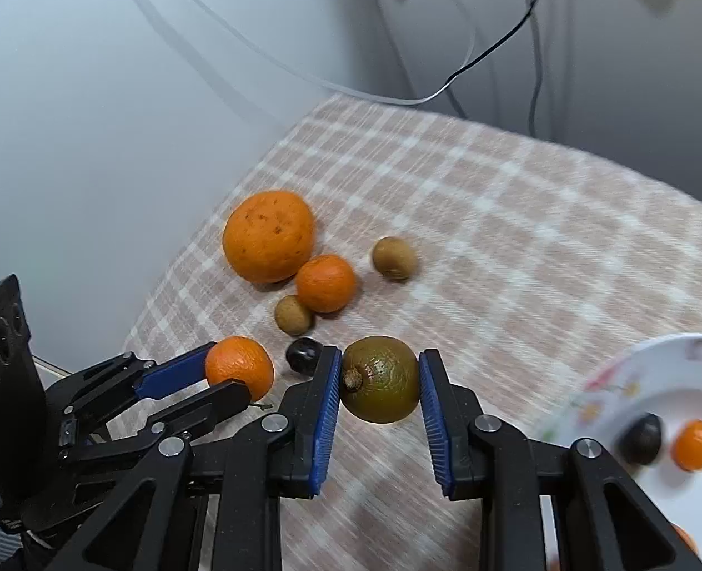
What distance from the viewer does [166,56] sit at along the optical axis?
0.244m

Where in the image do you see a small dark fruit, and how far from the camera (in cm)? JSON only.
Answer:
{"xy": [303, 356], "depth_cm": 20.7}

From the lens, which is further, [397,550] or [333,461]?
[333,461]

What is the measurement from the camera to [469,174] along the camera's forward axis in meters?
0.237

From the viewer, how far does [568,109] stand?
0.312 metres

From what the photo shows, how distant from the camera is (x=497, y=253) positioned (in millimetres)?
202

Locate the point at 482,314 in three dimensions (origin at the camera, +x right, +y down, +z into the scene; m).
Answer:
(0.076, 0.018, 0.188)

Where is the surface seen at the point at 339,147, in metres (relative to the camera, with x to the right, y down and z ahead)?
(-0.013, -0.136, 0.321)

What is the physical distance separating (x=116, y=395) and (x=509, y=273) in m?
0.247

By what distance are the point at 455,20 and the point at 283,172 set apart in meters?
0.284

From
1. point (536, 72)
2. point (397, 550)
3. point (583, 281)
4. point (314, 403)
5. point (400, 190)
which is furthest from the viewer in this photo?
point (536, 72)

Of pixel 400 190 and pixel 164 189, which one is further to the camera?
pixel 164 189

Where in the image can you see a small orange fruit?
[695,445]

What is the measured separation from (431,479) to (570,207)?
0.626ft

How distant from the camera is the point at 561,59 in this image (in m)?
0.263

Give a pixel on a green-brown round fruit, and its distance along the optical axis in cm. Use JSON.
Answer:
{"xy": [380, 386], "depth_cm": 11.5}

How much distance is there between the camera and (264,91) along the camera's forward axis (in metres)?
0.338

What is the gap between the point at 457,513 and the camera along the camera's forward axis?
141 millimetres

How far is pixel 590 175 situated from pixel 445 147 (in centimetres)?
12.1

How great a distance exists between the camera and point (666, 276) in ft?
0.467
